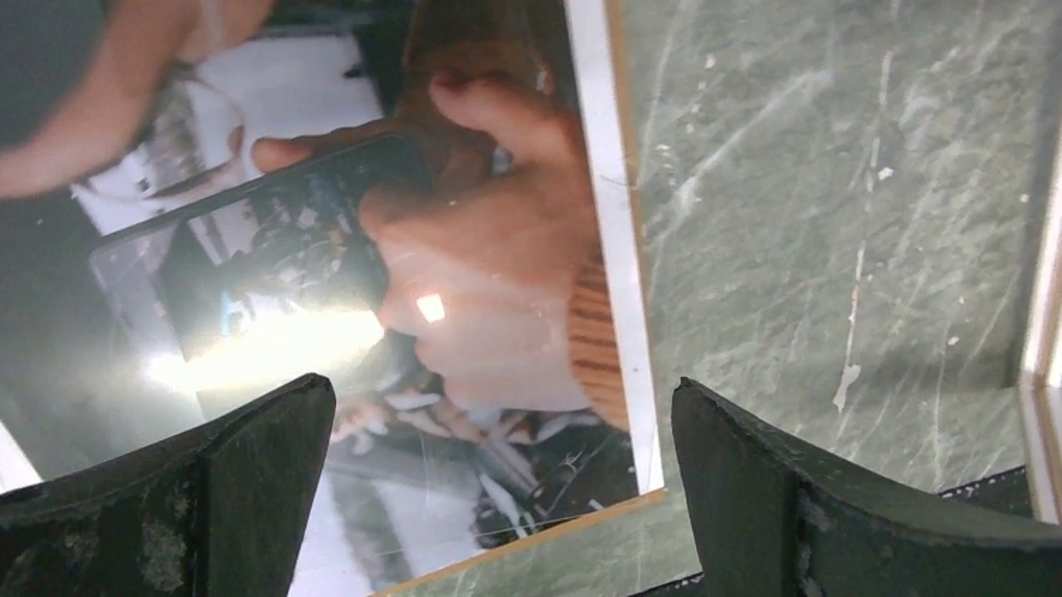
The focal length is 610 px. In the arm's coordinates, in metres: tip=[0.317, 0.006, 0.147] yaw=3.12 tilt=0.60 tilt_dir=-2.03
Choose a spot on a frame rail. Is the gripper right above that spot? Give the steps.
Frame rail: at (1057, 256)
Going straight down, the gripper lands at: (426, 254)
Offset right in the image ≈ 0.409 m
Offset up in the image ≈ -0.028 m
Image right, in the arm's axes = (cos(yaw), sin(yaw)) = (cos(3.12), sin(3.12)) = (-1.000, 0.022)
Image up, in the arm's axes = (-sin(yaw), cos(yaw)) = (-0.022, -1.000)
Move = offset right * image right + offset up * image up = 0.409 * (-1.000, 0.022) + (-0.028) * (-0.022, -1.000) = (-0.408, 0.037) m
New position = tip + move = (0.317, 0.006) + (-0.408, 0.037) = (-0.091, 0.043) m
Length of the move = sqrt((-0.408)^2 + 0.037^2) = 0.410 m
Lined up (within 0.02 m)? 0.410 >= 0.02, so no
